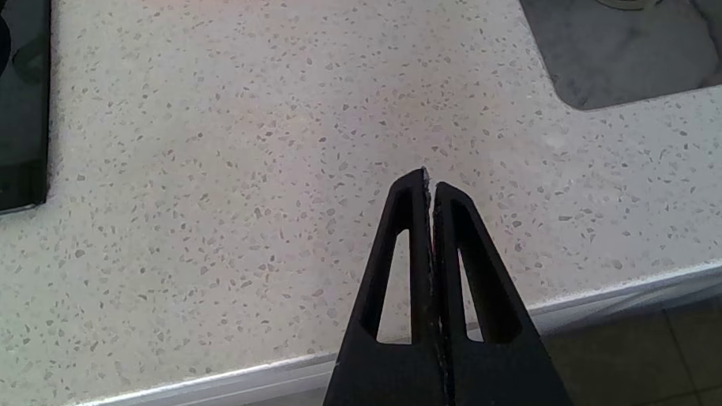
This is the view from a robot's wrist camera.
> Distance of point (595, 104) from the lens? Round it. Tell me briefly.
0.30 m from the camera.
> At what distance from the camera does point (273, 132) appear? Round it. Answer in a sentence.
It's about 0.30 m away.
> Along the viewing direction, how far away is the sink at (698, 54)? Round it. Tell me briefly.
Looks like 0.32 m.
